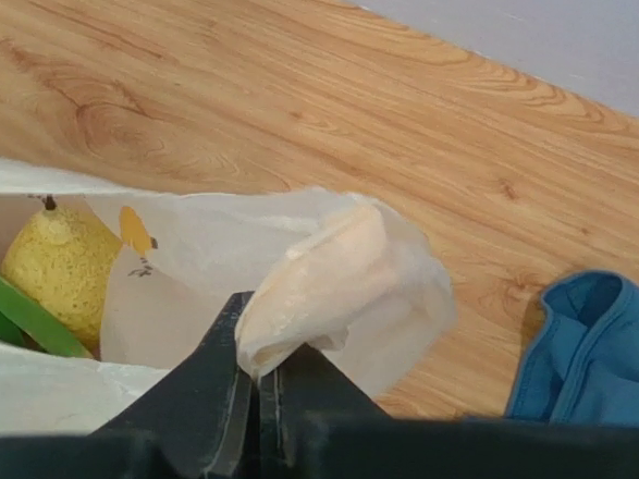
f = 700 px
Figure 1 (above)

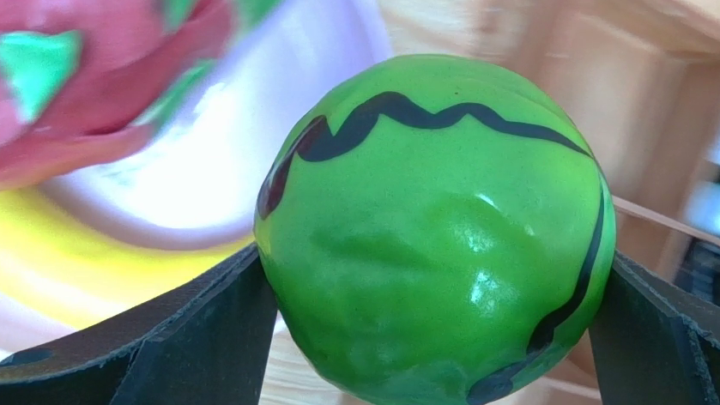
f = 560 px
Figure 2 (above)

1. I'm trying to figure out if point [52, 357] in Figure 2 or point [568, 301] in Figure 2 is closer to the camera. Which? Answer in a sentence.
Between point [568, 301] in Figure 2 and point [52, 357] in Figure 2, the nearer to the camera turns out to be point [52, 357] in Figure 2.
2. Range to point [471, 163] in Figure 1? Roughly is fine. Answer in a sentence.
The distance between the lens and point [471, 163] in Figure 1 is 0.48 meters.
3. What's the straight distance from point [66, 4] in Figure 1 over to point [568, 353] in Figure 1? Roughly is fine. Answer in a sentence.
The estimated distance from point [568, 353] in Figure 1 to point [66, 4] in Figure 1 is 0.40 meters.
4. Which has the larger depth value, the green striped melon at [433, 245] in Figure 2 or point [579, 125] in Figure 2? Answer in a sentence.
Of the pair the green striped melon at [433, 245] in Figure 2 and point [579, 125] in Figure 2, the one farther out is point [579, 125] in Figure 2.
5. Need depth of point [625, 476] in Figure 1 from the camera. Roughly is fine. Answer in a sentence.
The camera sees point [625, 476] in Figure 1 at a depth of 0.03 meters.
